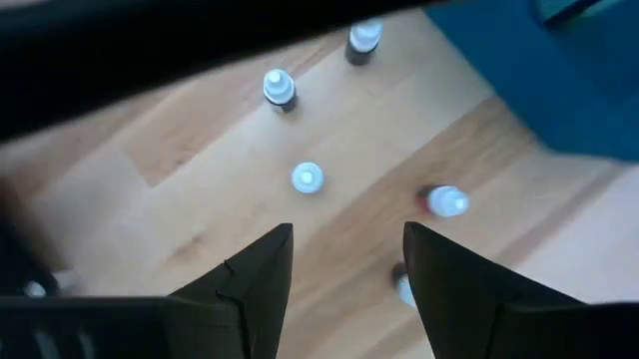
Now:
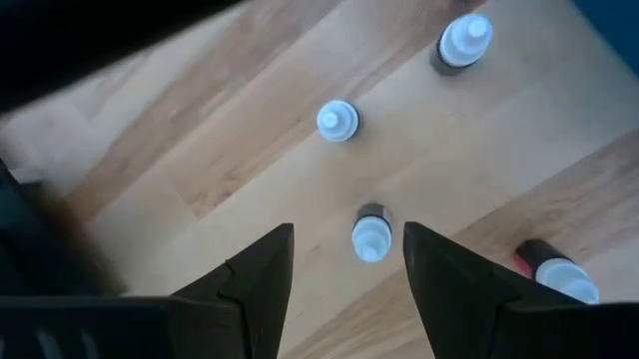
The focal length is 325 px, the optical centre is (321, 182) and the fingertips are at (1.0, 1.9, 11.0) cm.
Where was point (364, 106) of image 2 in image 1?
[299, 87]
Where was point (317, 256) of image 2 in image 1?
[260, 213]
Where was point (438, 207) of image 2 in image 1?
[357, 165]
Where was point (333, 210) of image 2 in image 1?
[275, 172]
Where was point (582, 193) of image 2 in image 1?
[454, 149]
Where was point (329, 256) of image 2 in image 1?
[272, 213]
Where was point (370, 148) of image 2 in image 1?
[304, 121]
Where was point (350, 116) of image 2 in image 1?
[288, 81]
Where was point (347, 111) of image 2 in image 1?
[286, 77]
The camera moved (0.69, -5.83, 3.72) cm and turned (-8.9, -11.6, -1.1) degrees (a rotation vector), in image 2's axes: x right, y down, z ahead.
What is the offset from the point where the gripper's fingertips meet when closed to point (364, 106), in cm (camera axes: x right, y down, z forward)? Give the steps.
Same point in image 1: (299, 87)
Lens distortion: small
With the camera's turn undone = (299, 87) rotated by (8.9, 11.6, 1.1) degrees = (368, 28)
Shift in y = 28 − 106 = -78 px
Pixels from centre = 28 − 182 = -154 px
Depth = (focal length × move down − pixels from centre × move ahead) ÷ shift = (325 × (-5.83) − (-154) × 3.72) ÷ (-78) = (-1894.75 − (-572.88)) ÷ (-78) = -1321.87 ÷ (-78) = 16.9 cm
Right of the camera = (x − centre x) × depth ÷ focal length = (364 − 321) × 16.9 ÷ 325 = 2.2 cm
Down from the camera = (y − centre y) × depth ÷ focal length = (106 − 182) × 16.9 ÷ 325 = -4.0 cm
From the fingertips = (right, down, depth) − fingertips = (2.2, -4.0, 16.9) − (1.0, 1.9, 11.0) = (1.2, -5.9, 5.9) cm
Between the fingers? no
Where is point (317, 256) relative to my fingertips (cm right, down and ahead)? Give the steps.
Same point in image 1: (260, 213)
Lens distortion: small
With the camera's turn undone = (260, 213) rotated by (8.9, 11.6, 1.1) degrees = (327, 162)
Shift in y = 162 − 256 = -94 px
Pixels from centre = 162 − 182 = -20 px
Depth = (focal length × move down − pixels from centre × move ahead) ÷ shift = (325 × (-5.83) − (-20) × 3.72) ÷ (-94) = (-1894.75 − (-74.4)) ÷ (-94) = -1820.35 ÷ (-94) = 19.4 cm
Right of the camera = (x − centre x) × depth ÷ focal length = (317 − 321) × 19.4 ÷ 325 = -0.2 cm
Down from the camera = (y − centre y) × depth ÷ focal length = (256 − 182) × 19.4 ÷ 325 = 4.4 cm
From the fingertips = (right, down, depth) − fingertips = (-0.2, 4.4, 19.4) − (1.0, 1.9, 11.0) = (-1.2, 2.5, 8.4) cm
Between the fingers? no
